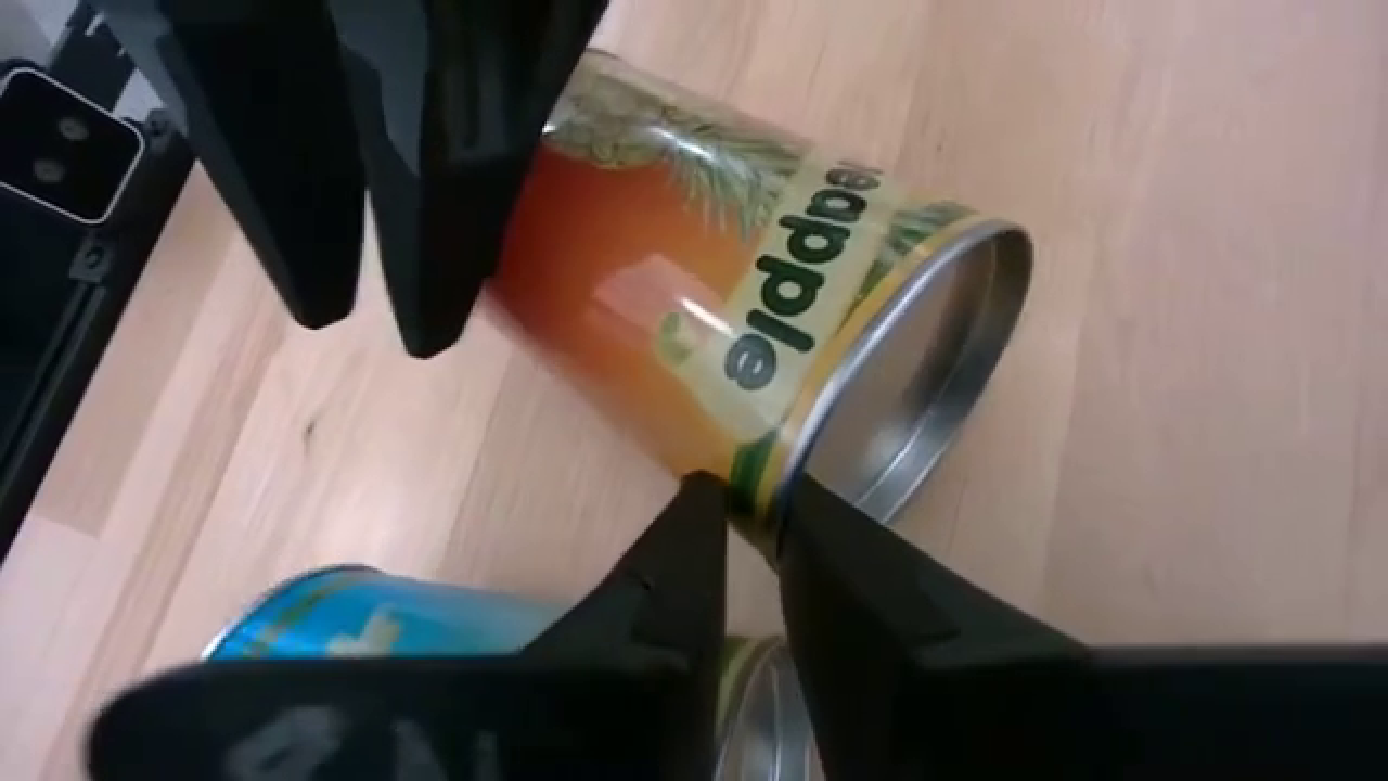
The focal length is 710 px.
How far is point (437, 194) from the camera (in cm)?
10.2
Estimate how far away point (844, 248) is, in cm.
9.8
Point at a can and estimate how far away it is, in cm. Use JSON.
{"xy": [768, 302], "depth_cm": 9.9}
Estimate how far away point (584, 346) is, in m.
0.114
